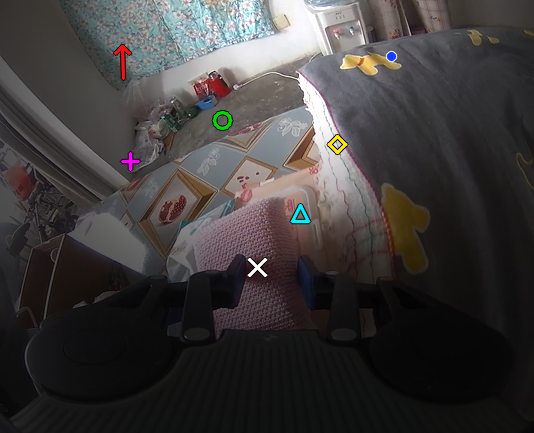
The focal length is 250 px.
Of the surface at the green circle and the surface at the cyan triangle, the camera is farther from the surface at the green circle.
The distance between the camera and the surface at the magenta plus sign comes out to 1.64 m.
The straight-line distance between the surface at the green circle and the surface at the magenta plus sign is 0.80 m.
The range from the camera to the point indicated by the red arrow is 1.27 m.
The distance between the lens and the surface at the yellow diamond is 0.22 m.
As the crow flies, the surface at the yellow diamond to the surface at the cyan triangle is 0.07 m.
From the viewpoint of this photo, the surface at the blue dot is 0.27 m away.
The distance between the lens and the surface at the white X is 0.13 m.
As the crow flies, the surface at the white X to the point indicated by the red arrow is 1.93 m.
